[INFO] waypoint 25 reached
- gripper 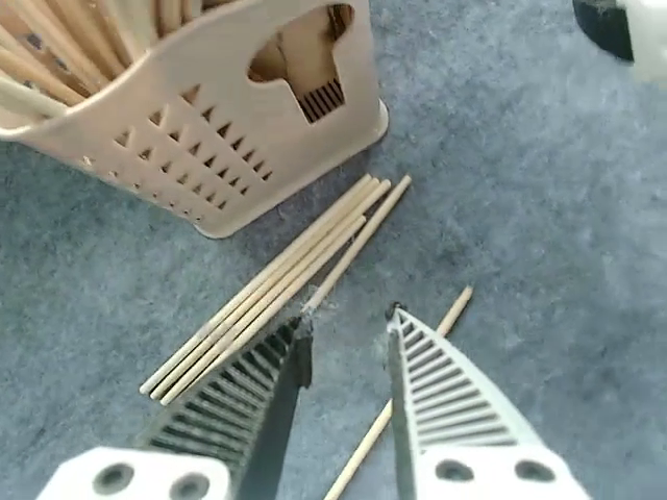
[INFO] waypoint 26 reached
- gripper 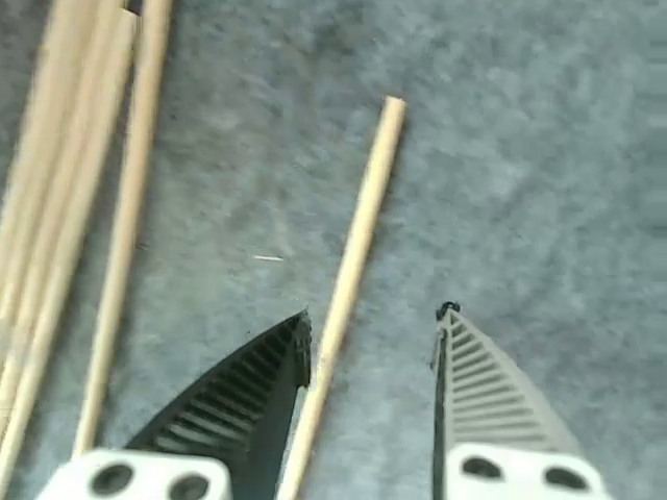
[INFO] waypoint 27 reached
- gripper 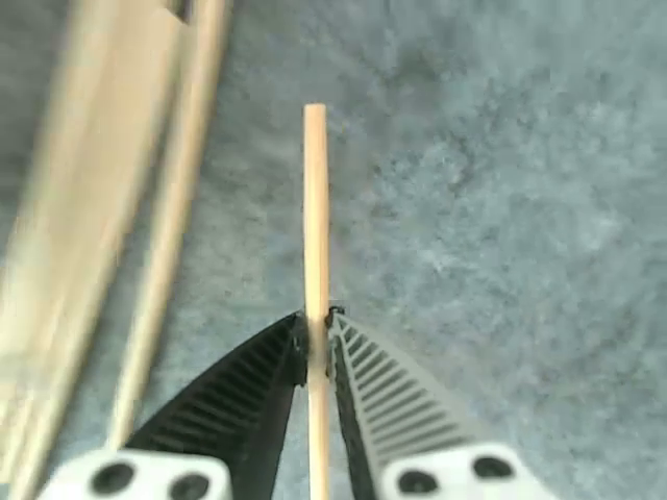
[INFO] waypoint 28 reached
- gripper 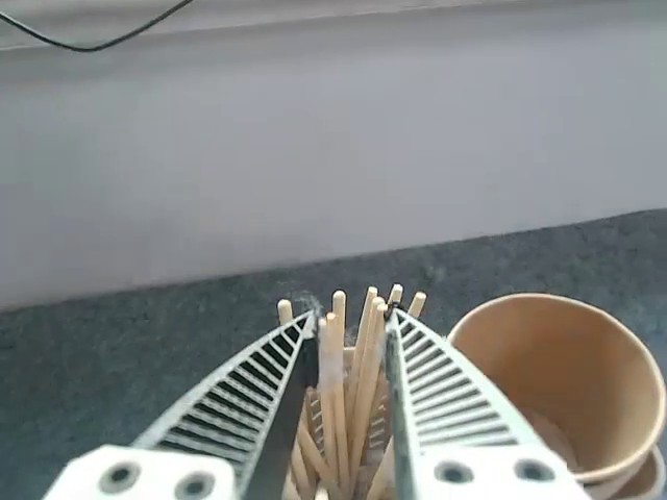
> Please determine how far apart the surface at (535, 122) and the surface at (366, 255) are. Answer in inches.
Approx. 7.7 inches.
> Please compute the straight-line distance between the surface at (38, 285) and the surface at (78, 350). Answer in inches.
Approx. 3.1 inches.
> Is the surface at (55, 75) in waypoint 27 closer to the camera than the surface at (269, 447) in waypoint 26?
No.
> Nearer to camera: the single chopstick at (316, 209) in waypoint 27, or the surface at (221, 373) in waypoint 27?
The surface at (221, 373) in waypoint 27.
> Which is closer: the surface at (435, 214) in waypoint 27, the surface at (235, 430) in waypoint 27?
The surface at (235, 430) in waypoint 27.
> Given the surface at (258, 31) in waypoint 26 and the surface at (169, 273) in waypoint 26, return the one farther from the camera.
The surface at (169, 273) in waypoint 26.
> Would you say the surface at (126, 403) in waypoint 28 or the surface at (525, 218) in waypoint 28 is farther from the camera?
The surface at (525, 218) in waypoint 28.
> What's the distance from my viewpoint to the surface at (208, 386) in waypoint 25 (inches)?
Approx. 3.9 inches.
